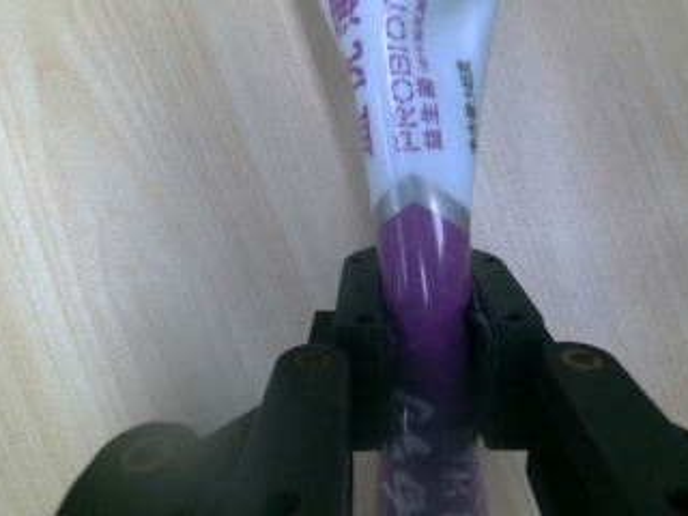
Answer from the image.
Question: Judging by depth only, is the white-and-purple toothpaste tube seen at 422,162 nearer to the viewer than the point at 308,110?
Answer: yep

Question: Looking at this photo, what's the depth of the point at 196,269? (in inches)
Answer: approximately 4.5 inches

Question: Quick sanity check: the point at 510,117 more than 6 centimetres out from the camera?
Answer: yep

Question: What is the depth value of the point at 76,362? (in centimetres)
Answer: approximately 12.0 centimetres

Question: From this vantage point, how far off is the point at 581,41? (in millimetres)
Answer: approximately 104 millimetres

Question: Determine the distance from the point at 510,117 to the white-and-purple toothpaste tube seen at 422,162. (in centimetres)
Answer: approximately 4.1 centimetres

